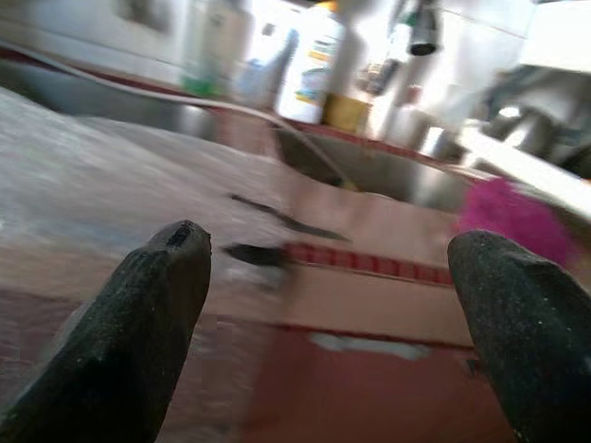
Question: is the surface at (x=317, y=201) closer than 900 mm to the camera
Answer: Yes.

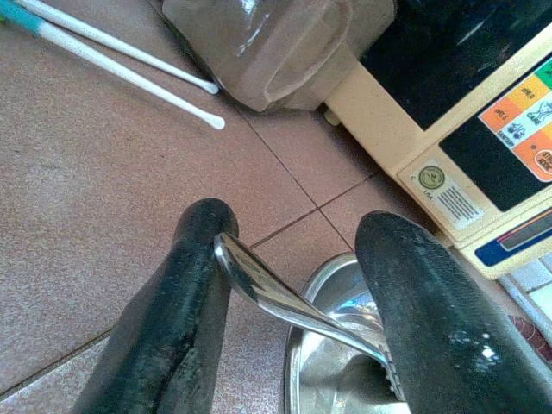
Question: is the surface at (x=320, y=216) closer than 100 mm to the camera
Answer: No.

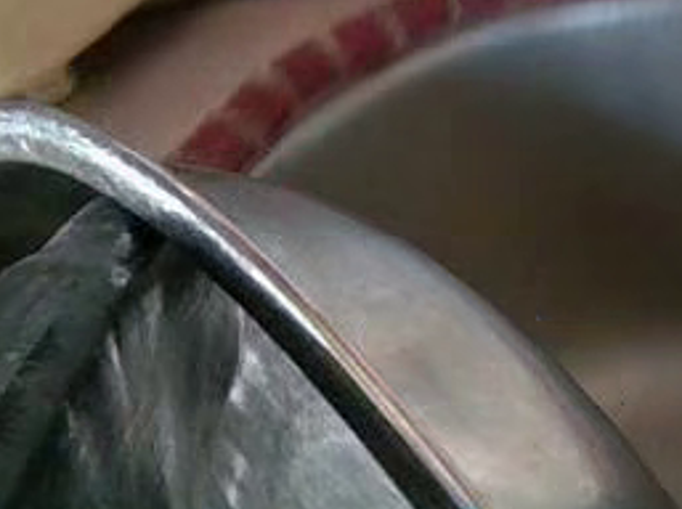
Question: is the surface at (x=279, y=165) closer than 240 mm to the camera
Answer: No.

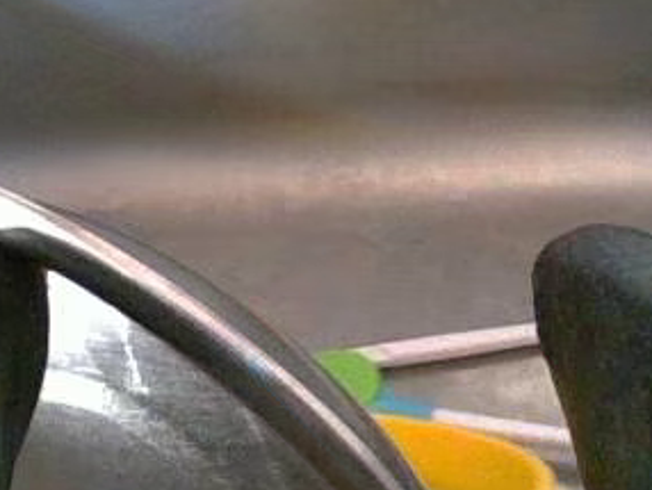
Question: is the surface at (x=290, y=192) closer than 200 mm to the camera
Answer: No.

